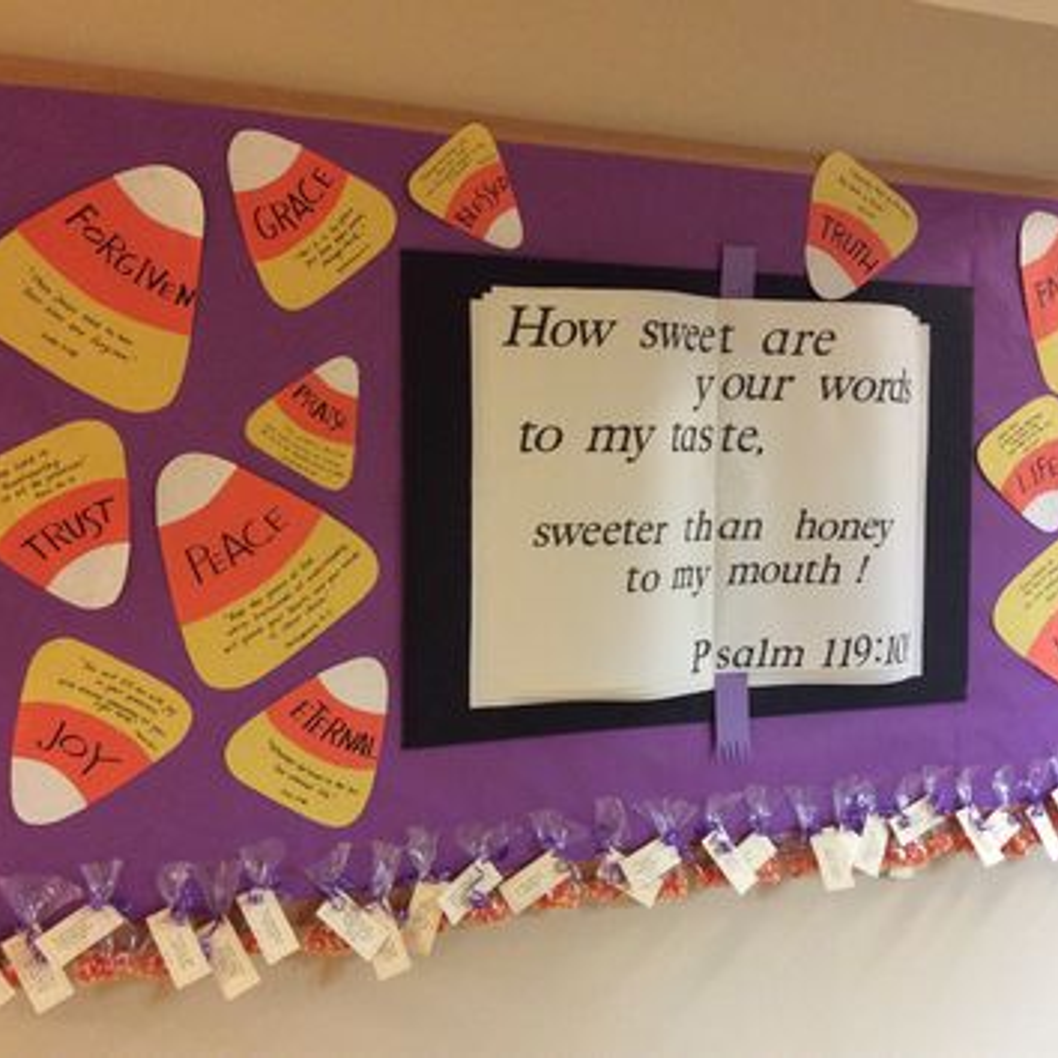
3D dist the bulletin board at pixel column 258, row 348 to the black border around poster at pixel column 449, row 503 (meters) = 0.39
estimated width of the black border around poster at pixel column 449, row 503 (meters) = 0.90
